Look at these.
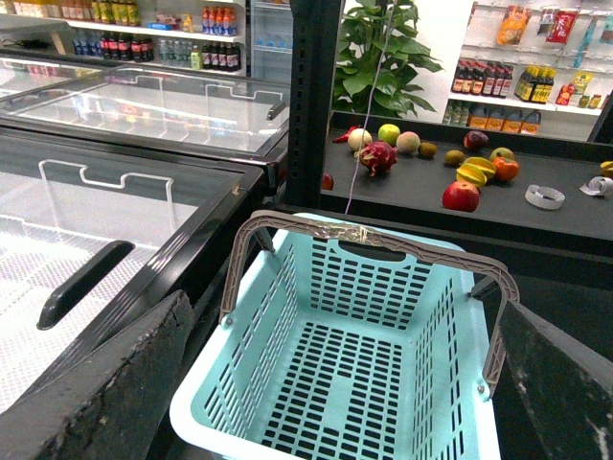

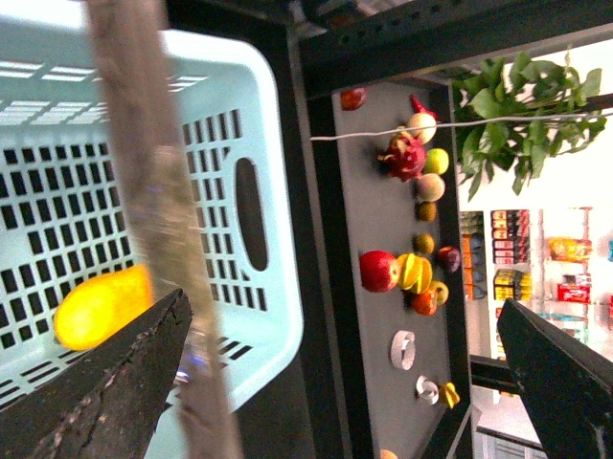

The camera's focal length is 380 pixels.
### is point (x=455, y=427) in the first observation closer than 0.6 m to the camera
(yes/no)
Yes.

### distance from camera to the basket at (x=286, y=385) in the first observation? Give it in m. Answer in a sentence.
The basket at (x=286, y=385) in the first observation lies at roughly 0.587 m from the camera.

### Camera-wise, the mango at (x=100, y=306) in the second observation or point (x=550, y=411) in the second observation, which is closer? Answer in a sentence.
Between the mango at (x=100, y=306) in the second observation and point (x=550, y=411) in the second observation, the lens is nearest to point (x=550, y=411) in the second observation.

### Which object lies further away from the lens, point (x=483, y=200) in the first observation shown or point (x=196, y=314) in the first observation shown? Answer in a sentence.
Of point (x=483, y=200) in the first observation shown and point (x=196, y=314) in the first observation shown, the one sitting further away is point (x=483, y=200) in the first observation shown.

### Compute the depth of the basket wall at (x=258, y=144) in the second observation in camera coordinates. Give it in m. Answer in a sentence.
The range from the camera to the basket wall at (x=258, y=144) in the second observation is 0.343 m.

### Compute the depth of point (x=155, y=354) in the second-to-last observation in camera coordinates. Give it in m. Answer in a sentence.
The distance from the camera to point (x=155, y=354) in the second-to-last observation is 0.082 m.

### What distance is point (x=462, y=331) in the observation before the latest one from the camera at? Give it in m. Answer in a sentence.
The camera sees point (x=462, y=331) in the observation before the latest one at a depth of 0.467 m.

